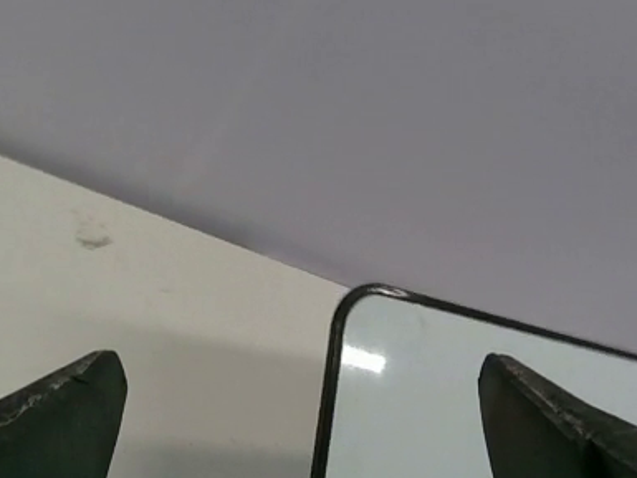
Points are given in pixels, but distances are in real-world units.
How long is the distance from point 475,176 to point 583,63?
0.126m

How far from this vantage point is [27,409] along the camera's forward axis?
104 mm

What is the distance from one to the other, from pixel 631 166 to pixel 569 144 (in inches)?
2.80

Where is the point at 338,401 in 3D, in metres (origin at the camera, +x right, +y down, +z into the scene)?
(0.009, 0.076, 0.299)

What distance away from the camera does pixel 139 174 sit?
1.811 ft

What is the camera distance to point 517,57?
0.503 m

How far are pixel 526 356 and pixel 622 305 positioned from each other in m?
0.427

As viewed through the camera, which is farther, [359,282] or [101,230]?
[359,282]

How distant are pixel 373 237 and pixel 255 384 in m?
0.205

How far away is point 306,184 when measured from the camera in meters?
0.577

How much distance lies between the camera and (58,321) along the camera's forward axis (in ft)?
1.398

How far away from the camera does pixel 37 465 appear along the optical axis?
10.4 cm

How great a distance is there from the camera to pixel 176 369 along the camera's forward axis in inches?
17.94

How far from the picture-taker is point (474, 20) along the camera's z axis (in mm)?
480

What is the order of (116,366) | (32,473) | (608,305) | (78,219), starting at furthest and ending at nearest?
(608,305)
(78,219)
(116,366)
(32,473)

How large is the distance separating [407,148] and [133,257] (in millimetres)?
242

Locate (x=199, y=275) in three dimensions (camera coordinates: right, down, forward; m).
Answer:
(-0.097, 0.030, 0.530)

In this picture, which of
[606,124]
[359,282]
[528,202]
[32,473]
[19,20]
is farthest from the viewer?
[359,282]

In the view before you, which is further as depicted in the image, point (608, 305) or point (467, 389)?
point (608, 305)

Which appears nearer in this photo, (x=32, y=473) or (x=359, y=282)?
(x=32, y=473)

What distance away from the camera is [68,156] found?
0.533 m

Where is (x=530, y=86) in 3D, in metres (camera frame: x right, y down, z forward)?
(0.168, -0.119, 0.523)

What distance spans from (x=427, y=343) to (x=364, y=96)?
24.8 centimetres
